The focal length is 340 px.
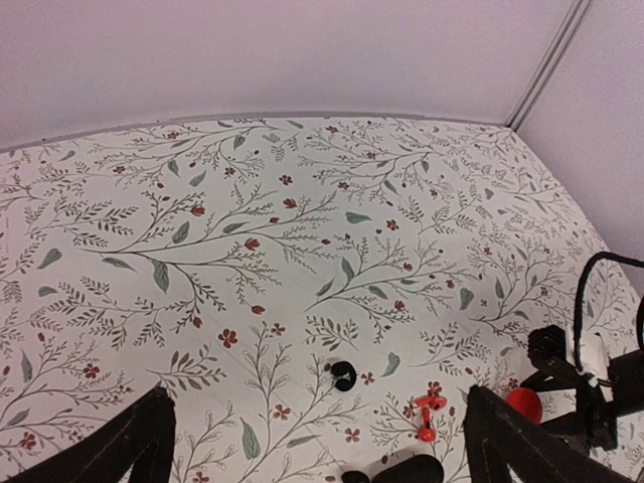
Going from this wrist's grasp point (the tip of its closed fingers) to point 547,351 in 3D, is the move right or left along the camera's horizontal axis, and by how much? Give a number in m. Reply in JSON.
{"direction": "right", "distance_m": 0.171}

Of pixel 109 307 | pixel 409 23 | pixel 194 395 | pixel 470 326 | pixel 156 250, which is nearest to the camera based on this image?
pixel 194 395

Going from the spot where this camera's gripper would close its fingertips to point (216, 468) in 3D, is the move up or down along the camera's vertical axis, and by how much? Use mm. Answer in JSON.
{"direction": "down", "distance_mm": 126}

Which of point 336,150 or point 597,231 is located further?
point 597,231

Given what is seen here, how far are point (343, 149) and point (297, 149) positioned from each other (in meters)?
0.07

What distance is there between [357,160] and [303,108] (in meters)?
0.14

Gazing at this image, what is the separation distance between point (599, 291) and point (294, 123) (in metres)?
0.57

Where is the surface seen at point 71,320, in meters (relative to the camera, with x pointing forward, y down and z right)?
(0.252, 0.077, -0.226)

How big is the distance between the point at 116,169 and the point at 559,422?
1.790ft

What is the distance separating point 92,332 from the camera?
0.25 m

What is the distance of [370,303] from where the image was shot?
338 mm

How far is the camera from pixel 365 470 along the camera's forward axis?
0.773 ft

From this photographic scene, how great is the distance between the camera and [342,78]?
51.8 cm

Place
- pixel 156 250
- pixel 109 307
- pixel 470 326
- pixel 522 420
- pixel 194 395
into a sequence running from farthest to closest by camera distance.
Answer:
1. pixel 470 326
2. pixel 156 250
3. pixel 109 307
4. pixel 194 395
5. pixel 522 420

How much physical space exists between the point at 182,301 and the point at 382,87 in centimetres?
47.8

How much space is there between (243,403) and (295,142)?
34.8cm

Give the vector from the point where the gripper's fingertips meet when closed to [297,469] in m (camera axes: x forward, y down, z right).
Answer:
(0.134, 0.131, -0.017)

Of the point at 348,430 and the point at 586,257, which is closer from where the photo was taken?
the point at 348,430

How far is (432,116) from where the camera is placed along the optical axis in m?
0.65

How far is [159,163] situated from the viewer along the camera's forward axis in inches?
15.45

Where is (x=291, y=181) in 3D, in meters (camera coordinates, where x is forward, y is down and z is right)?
(0.421, -0.068, -0.034)

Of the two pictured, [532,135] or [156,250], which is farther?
[532,135]

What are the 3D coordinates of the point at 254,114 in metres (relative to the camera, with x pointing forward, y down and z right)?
(0.498, -0.188, -0.099)

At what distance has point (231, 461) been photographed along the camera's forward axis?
22.1 centimetres

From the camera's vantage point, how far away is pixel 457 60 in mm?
552

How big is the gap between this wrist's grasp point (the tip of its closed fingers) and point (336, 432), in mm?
194

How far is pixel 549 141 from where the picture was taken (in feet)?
2.21
